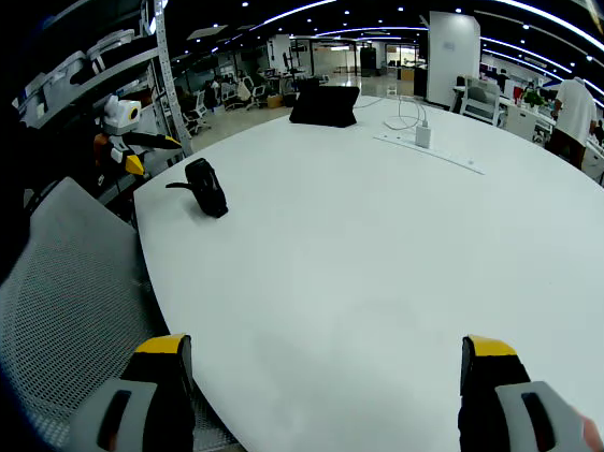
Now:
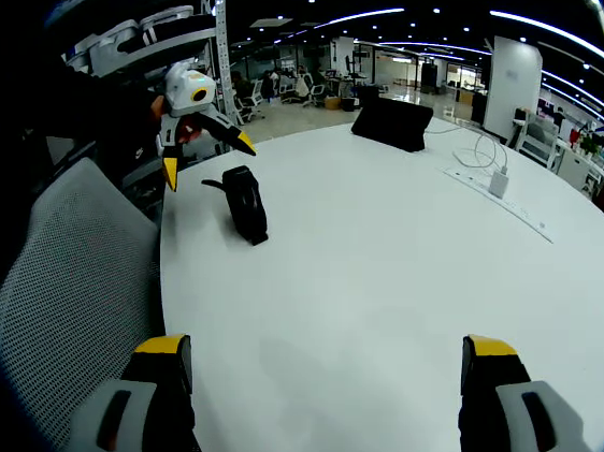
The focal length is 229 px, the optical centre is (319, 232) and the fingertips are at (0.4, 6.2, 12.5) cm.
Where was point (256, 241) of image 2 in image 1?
[220, 214]
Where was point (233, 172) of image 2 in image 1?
[193, 164]
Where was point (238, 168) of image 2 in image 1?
[196, 160]
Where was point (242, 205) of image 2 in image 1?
[204, 187]
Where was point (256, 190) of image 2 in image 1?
[213, 175]
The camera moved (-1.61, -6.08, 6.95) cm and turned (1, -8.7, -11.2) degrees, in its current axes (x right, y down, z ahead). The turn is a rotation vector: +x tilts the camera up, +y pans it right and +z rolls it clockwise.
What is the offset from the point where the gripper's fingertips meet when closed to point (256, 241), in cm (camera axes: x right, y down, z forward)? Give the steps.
Match in image 1: (220, 214)
Lens distortion: too large to triangulate
Depth ≈ 30.2 cm
Right of the camera ≈ -8.5 cm
Down from the camera ≈ 1.2 cm
From the fingertips = (right, down, depth) - fingertips = (-8.5, 1.2, 30.2) - (0.4, 6.2, 12.5) = (-8.9, -5.0, 17.7) cm
Between the fingers? no
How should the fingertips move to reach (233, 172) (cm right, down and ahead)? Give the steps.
Match in image 1: (193, 164)
Lens distortion: too large to triangulate
Depth ≈ 28.9 cm
Right of the camera ≈ -11.7 cm
Down from the camera ≈ -8.3 cm
From the fingertips = (right, down, depth) - fingertips = (-11.7, -8.3, 28.9) - (0.4, 6.2, 12.5) = (-12.1, -14.5, 16.4) cm
Between the fingers? no
